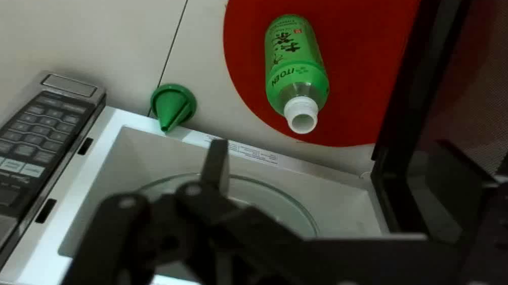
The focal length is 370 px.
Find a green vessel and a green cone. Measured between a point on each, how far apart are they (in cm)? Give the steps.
Green vessel: pixel (296, 73), depth: about 37.2 cm
Green cone: pixel (172, 97), depth: about 54.9 cm
Difference in the image plane: about 16.7 cm
Depth difference = 54.9 - 37.2 = 17.7 cm
Straight-line distance = sqrt(difference in the image plane^2 + depth difference^2) = sqrt(16.7^2 + 17.7^2) = 24.3 cm
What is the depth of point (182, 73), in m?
0.549
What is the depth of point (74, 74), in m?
0.551
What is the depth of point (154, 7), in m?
0.495
